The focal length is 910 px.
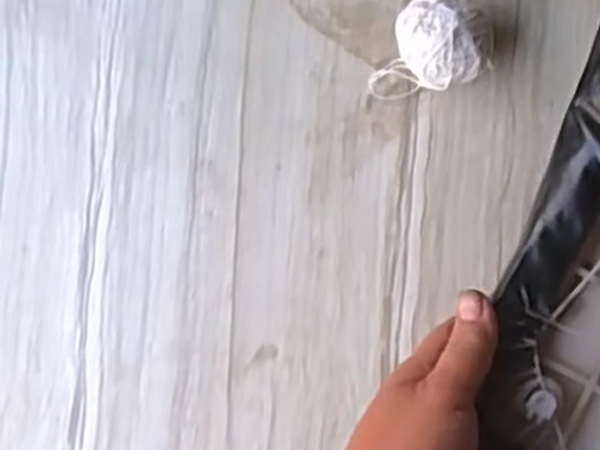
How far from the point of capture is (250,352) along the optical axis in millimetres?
548

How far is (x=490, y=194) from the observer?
50.2 centimetres

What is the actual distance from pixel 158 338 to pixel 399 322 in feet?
0.484

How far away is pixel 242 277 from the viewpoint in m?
0.549

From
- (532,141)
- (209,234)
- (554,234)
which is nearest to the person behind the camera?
(554,234)

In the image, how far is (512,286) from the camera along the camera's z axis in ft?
1.369

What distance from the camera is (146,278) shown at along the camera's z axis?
1.874 ft

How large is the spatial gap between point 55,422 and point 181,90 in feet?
0.700

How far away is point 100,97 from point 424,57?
0.214 meters

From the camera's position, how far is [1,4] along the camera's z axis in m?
0.603

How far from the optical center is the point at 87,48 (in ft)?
1.914

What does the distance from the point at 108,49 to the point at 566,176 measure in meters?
0.300

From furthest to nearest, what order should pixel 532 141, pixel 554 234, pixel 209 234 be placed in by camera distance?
pixel 209 234
pixel 532 141
pixel 554 234

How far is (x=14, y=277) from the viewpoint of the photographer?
0.600m

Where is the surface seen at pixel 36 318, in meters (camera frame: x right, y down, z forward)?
(-0.157, 0.056, 0.594)

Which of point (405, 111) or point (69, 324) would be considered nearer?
point (405, 111)

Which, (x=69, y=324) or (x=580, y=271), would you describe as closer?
(x=580, y=271)

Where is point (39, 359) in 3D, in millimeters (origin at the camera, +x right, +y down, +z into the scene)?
(-154, 81, 592)

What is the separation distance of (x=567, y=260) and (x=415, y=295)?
0.394 ft

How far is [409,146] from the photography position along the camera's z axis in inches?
20.35

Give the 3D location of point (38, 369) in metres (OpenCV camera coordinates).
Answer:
(-0.155, 0.087, 0.593)

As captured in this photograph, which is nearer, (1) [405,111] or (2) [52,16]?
(1) [405,111]

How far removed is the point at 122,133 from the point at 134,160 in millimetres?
18
